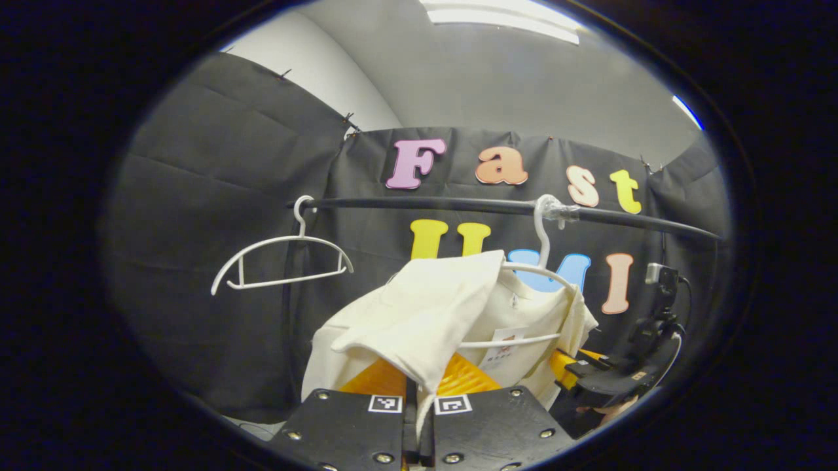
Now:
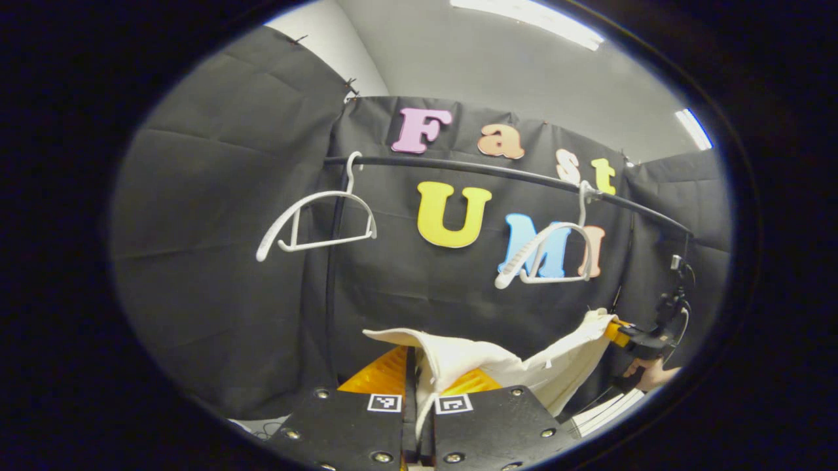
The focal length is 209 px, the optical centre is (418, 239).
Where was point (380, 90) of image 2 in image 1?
[388, 121]
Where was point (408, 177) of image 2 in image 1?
[400, 216]
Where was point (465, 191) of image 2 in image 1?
[460, 227]
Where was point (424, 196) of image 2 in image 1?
[417, 235]
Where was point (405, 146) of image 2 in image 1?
[399, 182]
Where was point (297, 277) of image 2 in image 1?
[292, 311]
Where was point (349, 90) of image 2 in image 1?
[349, 126]
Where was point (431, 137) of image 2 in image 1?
[424, 170]
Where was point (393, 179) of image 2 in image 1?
[384, 219]
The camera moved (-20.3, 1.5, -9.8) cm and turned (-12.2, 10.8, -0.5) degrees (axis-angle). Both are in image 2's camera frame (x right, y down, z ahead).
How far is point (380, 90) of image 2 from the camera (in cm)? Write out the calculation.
Match in image 1: (388, 121)
Lens distortion: too large to triangulate
Depth by eye ≈ 160.2 cm
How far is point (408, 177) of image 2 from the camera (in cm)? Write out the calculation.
Match in image 1: (400, 216)
Lens distortion: too large to triangulate
Depth by eye ≈ 94.8 cm
